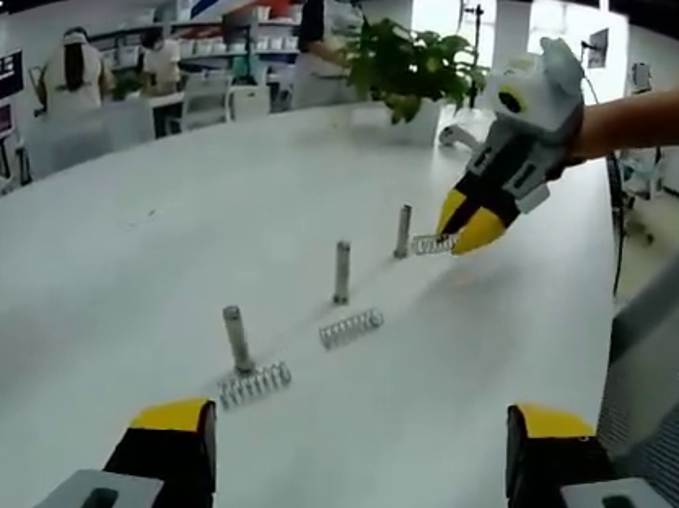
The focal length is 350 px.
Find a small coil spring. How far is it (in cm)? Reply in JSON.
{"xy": [334, 336], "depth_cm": 26.7}
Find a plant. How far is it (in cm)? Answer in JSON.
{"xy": [406, 67], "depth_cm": 75.2}
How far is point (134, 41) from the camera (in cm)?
308.9
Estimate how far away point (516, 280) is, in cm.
34.6
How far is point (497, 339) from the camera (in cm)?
27.0
